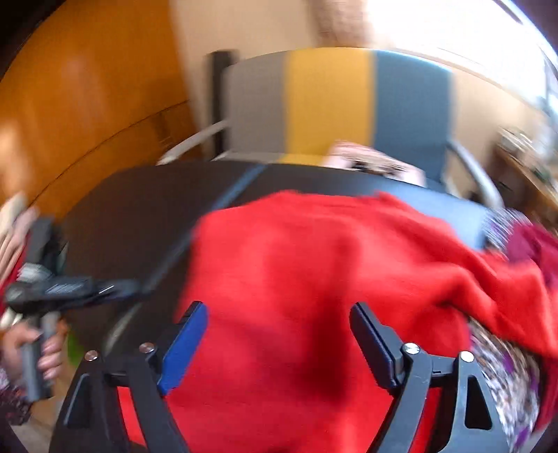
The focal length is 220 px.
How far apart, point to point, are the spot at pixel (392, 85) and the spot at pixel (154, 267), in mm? 1003 mm
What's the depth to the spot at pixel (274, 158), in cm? 96.2 cm
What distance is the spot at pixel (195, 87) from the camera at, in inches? 45.2 in
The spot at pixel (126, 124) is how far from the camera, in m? 0.857 m
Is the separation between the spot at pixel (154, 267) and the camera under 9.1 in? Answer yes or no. no
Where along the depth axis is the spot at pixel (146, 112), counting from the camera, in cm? 95.0 cm
